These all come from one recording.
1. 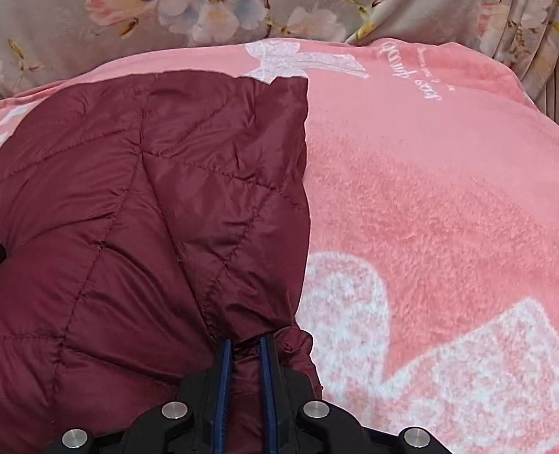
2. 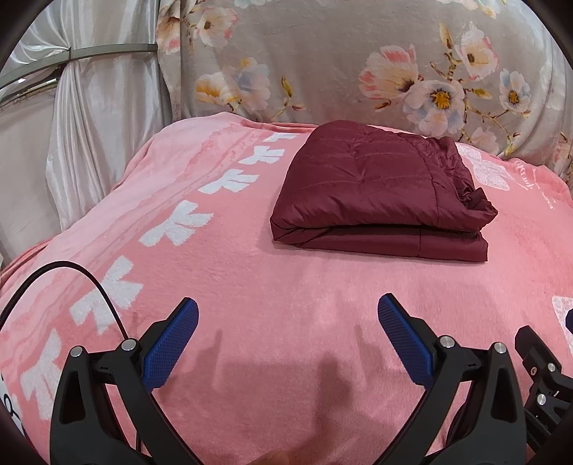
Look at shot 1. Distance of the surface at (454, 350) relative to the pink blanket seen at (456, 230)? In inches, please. 4 inches.
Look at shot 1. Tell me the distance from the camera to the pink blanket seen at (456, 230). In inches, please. 8 inches.
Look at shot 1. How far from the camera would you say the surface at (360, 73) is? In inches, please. 19 inches.
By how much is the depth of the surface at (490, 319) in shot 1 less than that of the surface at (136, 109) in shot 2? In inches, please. 14 inches.
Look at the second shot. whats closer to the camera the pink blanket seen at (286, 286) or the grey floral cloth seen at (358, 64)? The pink blanket.
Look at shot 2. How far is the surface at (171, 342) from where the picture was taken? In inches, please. 3 inches.
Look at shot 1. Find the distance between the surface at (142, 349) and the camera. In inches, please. 4 inches.
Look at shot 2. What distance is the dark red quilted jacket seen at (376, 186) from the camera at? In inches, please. 8 inches.
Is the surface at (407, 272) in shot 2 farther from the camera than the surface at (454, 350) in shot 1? Yes.
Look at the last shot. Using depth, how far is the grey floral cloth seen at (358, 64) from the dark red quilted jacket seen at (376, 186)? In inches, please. 19 inches.
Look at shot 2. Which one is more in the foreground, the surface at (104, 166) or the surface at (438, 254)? The surface at (438, 254).
